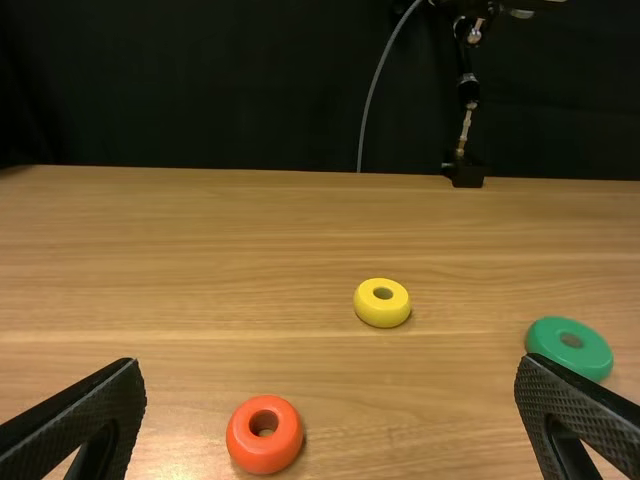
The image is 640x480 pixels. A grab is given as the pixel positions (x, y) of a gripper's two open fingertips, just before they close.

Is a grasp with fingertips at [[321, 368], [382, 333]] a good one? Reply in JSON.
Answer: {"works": false, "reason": "misses"}

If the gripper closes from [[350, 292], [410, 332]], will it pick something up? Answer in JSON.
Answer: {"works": true}

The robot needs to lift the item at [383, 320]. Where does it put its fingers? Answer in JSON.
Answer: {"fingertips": [[341, 301], [421, 317]]}

